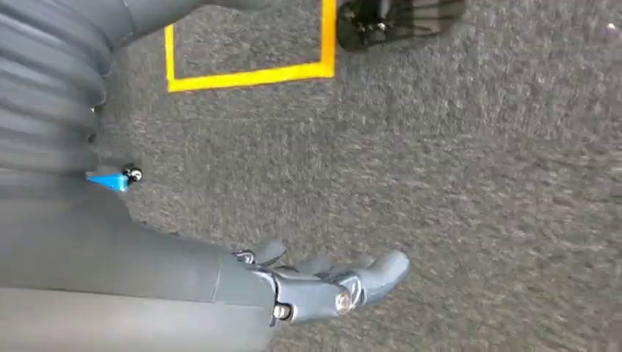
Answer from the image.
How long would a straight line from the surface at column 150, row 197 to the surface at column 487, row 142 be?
Around 745 mm.

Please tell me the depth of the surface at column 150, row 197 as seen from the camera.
Roughly 793 mm.

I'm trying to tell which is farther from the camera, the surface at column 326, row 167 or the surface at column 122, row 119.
Looks like the surface at column 122, row 119.

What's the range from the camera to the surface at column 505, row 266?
I'd say 407 mm.

